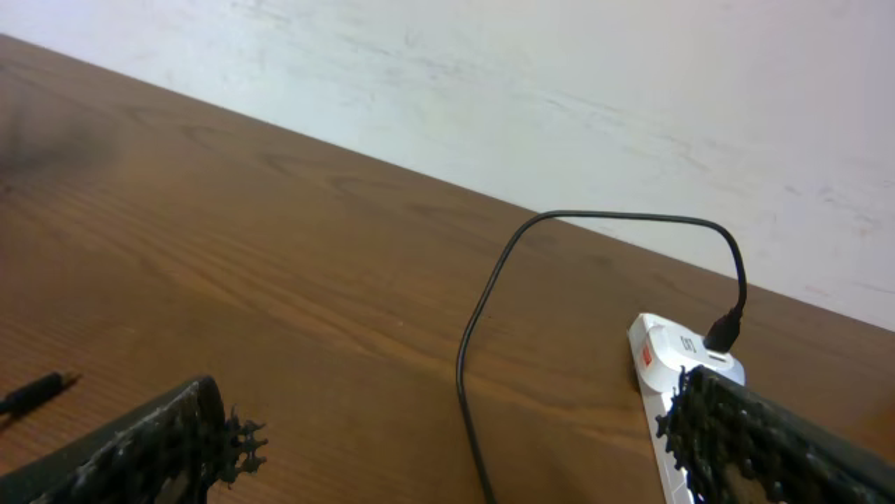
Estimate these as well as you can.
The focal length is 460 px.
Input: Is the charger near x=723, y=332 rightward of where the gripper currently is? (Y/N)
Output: Y
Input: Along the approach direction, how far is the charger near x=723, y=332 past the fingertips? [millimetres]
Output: Roughly 205 mm
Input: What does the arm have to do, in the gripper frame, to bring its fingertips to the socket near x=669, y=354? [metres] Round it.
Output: Right 0.16 m, down 0.13 m, forward 0.19 m
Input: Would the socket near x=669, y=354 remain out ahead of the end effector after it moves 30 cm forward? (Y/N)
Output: N
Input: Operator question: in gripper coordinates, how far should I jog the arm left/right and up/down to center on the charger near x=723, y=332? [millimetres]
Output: Right 204 mm, down 121 mm
